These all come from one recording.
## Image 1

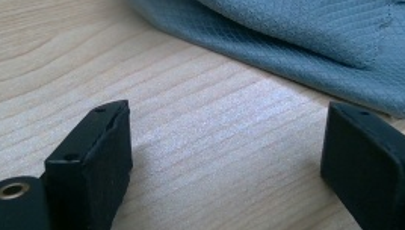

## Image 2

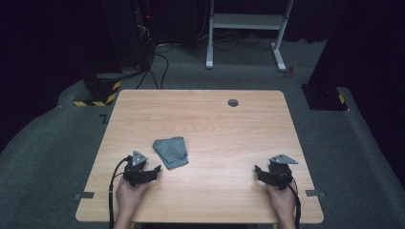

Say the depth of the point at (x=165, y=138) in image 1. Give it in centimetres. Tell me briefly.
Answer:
That's 11.2 cm.
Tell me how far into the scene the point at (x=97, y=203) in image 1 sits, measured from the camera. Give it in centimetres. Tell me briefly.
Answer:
I'd estimate 6.8 cm.
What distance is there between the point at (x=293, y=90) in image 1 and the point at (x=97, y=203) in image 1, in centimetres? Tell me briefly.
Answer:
Just about 8.3 cm.
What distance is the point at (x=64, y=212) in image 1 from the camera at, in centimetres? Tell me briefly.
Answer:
That's 6.5 cm.
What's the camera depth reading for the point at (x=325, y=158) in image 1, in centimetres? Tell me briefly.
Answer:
I'd estimate 9.8 cm.
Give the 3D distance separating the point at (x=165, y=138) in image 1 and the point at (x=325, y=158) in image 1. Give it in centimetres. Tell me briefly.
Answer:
Straight line: 5.1 cm.
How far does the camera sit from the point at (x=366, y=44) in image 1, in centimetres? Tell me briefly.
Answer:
The point at (x=366, y=44) in image 1 sits about 12.4 cm away.
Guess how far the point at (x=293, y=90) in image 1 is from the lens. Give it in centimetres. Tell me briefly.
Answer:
Maybe 12.2 cm.
